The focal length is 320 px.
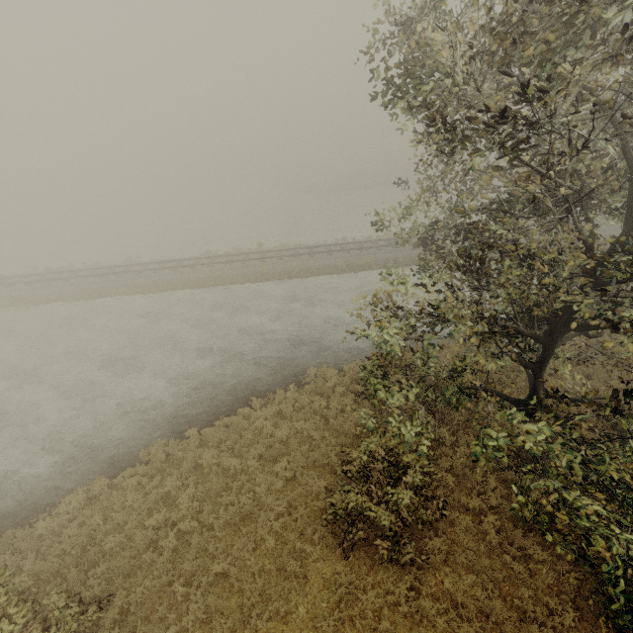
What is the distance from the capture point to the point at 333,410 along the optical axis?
1269 cm

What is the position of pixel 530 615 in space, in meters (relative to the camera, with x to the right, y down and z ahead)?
(4.79, 6.70, 7.09)

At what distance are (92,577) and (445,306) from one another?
1173cm

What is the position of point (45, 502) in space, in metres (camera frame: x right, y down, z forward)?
(-9.11, 6.25, 10.62)

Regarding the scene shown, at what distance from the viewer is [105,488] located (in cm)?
1048

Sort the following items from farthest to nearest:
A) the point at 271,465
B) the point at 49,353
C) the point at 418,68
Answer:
the point at 49,353 → the point at 271,465 → the point at 418,68

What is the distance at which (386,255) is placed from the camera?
26125 millimetres

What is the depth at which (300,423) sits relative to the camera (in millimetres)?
12180

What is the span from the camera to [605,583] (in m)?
5.73

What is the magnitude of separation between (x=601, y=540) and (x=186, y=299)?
76.9 ft

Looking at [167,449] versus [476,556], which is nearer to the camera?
[476,556]

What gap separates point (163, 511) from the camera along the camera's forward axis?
957 cm

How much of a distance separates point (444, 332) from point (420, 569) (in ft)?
38.1

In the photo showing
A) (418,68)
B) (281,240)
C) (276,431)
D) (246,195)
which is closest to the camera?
(418,68)

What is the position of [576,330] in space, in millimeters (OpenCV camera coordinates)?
(6518, 360, 7945)

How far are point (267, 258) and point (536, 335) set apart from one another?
70.2 feet

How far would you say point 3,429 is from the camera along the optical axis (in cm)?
1370

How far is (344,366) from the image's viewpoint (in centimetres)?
1465

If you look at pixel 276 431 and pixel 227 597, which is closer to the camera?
pixel 227 597

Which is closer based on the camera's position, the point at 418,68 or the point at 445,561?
the point at 418,68

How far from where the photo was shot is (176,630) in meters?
7.52
